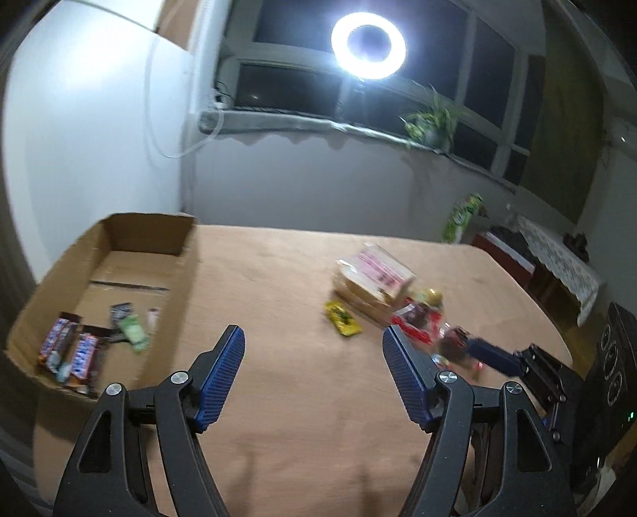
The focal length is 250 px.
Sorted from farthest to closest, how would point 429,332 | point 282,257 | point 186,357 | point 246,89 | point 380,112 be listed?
point 380,112, point 246,89, point 282,257, point 429,332, point 186,357

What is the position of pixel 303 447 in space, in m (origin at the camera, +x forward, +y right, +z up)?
(0.154, -0.008, -0.145)

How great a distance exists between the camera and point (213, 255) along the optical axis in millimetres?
342

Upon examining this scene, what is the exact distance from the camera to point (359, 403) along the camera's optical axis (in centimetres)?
19.5

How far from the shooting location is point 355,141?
29.75 inches

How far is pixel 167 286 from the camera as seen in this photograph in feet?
0.871

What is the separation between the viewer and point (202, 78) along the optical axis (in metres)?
0.599

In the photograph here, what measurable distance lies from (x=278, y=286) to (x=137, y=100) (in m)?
0.447

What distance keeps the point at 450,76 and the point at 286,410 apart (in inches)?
83.89

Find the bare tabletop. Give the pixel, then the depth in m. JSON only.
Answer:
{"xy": [278, 398], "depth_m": 0.189}

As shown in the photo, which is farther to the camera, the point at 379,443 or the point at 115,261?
the point at 115,261

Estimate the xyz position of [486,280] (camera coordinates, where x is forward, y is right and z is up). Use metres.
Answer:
(0.427, 0.372, -0.034)

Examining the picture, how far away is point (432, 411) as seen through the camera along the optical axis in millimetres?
63

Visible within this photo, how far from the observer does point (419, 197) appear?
3.036 ft

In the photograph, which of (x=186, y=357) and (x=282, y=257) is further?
(x=282, y=257)

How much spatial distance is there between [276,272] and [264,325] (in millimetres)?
98

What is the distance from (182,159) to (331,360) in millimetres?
742

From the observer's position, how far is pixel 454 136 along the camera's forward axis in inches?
58.86
